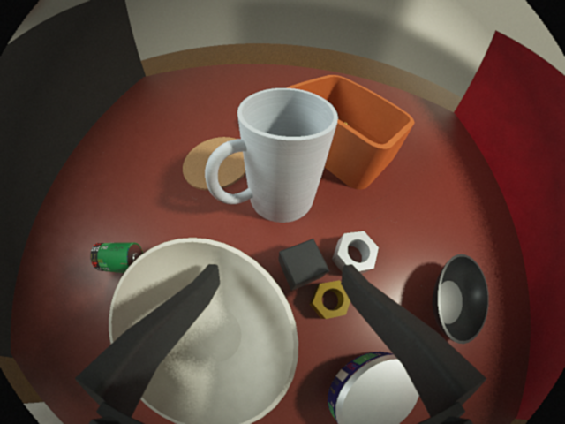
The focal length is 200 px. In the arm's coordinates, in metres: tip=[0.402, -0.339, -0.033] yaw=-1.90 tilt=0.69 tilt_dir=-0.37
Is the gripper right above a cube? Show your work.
Cube: pixel (302, 264)
Going straight down, the gripper lands at: (279, 285)
Offset right in the picture ≈ 0.018 m
Offset up in the picture ≈ 0.012 m
Picture right, in the arm's axes = (cos(yaw), sin(yaw)) = (cos(-1.90), sin(-1.90)) = (-0.323, -0.946)
Picture up, in the arm's axes = (-sin(yaw), cos(yaw)) = (0.946, -0.323)
Move = offset right · picture right + offset up · picture up = 0.018 · (-0.323, -0.946) + 0.012 · (0.946, -0.323) = (0.006, -0.021) m
New position = tip + move = (0.402, -0.339) + (0.006, -0.021) = (0.408, -0.360) m
Distance to move = √(0.006² + (-0.021)²) = 0.022 m
Lined up (within 0.02 m)? 0.022 ≥ 0.02, so no
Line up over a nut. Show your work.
Nut: pixel (340, 296)
Going straight down, the gripper lands at: (279, 285)
Offset right in the picture ≈ 0.056 m
Offset up in the picture ≈ -0.013 m
Picture right, in the arm's axes = (cos(yaw), sin(yaw)) = (cos(-1.90), sin(-1.90)) = (-0.323, -0.946)
Picture up, in the arm's axes = (-sin(yaw), cos(yaw)) = (0.946, -0.323)
Move = offset right · picture right + offset up · picture up = 0.056 · (-0.323, -0.946) + (-0.013) · (0.946, -0.323) = (-0.030, -0.049) m
New position = tip + move = (0.402, -0.339) + (-0.030, -0.049) = (0.372, -0.388) m
Distance to move = √((-0.030)² + (-0.049)²) = 0.057 m
Lined up before the move (within 0.02 m)? 0.057 ≥ 0.02, so no
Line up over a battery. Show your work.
Battery: pixel (115, 256)
Going straight down, the gripper lands at: (279, 285)
Offset right in the picture ≈ -0.166 m
Offset up in the picture ≈ 0.006 m
Picture right, in the arm's axes = (cos(yaw), sin(yaw)) = (cos(-1.90), sin(-1.90)) = (-0.323, -0.946)
Picture up, in the arm's axes = (-sin(yaw), cos(yaw)) = (0.946, -0.323)
Move = offset right · picture right + offset up · picture up = -0.166 · (-0.323, -0.946) + 0.006 · (0.946, -0.323) = (0.059, 0.155) m
New position = tip + move = (0.402, -0.339) + (0.059, 0.155) = (0.461, -0.184) m
Distance to move = √(0.059² + 0.155²) = 0.166 m
Lined up before the move (within 0.02 m)? 0.166 ≥ 0.02, so no
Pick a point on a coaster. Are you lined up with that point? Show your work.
Coaster: pixel (199, 159)
Going straight down, the gripper lands at: (279, 285)
Offset right in the picture ≈ -0.108 m
Offset up in the picture ≈ 0.156 m
Picture right, in the arm's axes = (cos(yaw), sin(yaw)) = (cos(-1.90), sin(-1.90)) = (-0.323, -0.946)
Picture up, in the arm's axes = (-sin(yaw), cos(yaw)) = (0.946, -0.323)
Move = offset right · picture right + offset up · picture up = -0.108 · (-0.323, -0.946) + 0.156 · (0.946, -0.323) = (0.182, 0.052) m
New position = tip + move = (0.402, -0.339) + (0.182, 0.052) = (0.584, -0.287) m
Distance to move = √(0.182² + 0.052²) = 0.189 m
Lined up (within 0.02 m)? 0.189 ≥ 0.02, so no
